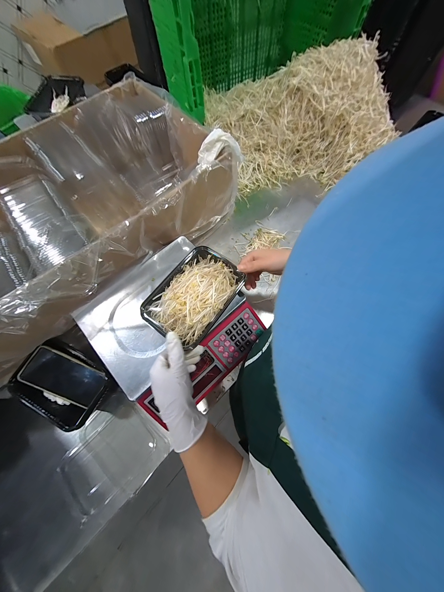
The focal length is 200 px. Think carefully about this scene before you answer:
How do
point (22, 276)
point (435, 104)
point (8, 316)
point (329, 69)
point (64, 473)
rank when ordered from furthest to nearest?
point (435, 104)
point (329, 69)
point (64, 473)
point (22, 276)
point (8, 316)

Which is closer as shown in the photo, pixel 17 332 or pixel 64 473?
pixel 17 332

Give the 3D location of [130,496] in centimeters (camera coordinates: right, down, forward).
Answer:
(-17.6, 38.6, 37.7)

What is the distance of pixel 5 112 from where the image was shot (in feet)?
3.95

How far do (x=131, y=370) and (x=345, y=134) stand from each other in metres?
0.86

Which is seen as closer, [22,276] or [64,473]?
[22,276]

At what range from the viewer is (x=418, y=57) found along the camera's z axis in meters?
0.67

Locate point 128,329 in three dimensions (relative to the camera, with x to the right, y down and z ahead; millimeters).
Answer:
(-187, 66, 391)

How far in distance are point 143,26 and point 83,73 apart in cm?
89.6

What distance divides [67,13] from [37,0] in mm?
154

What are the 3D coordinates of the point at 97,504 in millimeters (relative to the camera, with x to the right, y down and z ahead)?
(-247, 412, 387)

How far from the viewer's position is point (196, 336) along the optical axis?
333 millimetres

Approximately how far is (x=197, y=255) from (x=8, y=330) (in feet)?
1.08

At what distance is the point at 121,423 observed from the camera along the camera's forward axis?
42.6cm

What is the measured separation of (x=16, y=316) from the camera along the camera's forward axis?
30.7cm

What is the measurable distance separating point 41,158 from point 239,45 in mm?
826

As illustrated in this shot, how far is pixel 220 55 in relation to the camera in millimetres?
724

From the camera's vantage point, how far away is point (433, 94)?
0.79m

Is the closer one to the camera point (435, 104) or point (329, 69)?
point (329, 69)

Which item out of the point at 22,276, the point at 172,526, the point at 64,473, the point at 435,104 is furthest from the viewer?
the point at 172,526

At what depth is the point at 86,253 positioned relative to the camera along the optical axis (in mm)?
348

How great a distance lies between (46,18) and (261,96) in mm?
1541

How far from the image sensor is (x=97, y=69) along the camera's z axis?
1.20 meters
